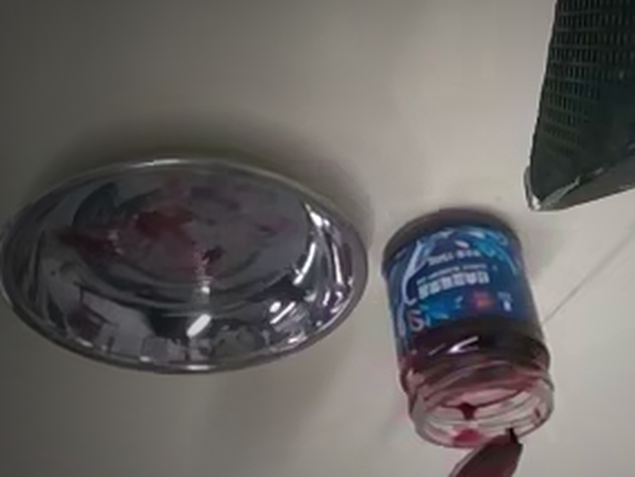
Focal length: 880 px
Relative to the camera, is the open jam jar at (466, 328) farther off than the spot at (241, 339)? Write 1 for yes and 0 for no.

0

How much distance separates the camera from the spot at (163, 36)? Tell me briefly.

Depth: 26.9 cm.

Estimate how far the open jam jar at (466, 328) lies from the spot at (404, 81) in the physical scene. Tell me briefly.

Estimated: 8.9 cm.

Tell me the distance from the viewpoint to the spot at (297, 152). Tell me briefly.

31.5 cm.

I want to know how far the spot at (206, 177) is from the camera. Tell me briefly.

Around 30.0 cm.

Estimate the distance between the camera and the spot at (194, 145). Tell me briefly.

Its depth is about 30.8 cm.

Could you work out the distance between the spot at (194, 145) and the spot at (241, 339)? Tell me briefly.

Best guess: 10.3 cm.

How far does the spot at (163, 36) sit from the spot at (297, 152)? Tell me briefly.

6.8 cm

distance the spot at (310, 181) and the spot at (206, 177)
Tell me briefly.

It's about 4.5 cm.

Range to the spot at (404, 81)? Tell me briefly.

The depth is 29.2 cm.

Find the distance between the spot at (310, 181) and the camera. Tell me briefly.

Close to 32.8 cm.

